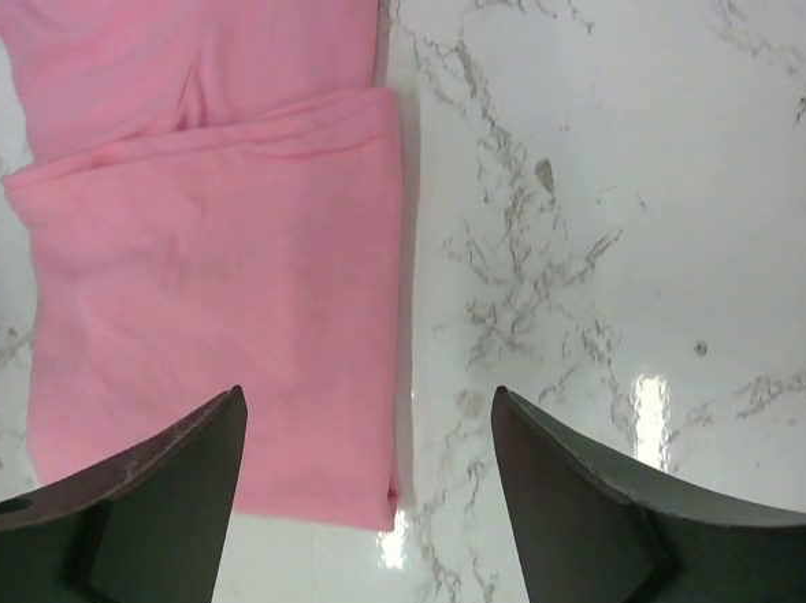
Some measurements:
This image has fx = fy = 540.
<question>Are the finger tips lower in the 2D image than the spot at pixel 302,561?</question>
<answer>Nope</answer>
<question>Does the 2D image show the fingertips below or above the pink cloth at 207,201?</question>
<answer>Below</answer>
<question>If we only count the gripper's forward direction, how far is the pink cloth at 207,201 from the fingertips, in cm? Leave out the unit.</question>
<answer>14.3</answer>
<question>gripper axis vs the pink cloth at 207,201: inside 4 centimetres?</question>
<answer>Nope</answer>
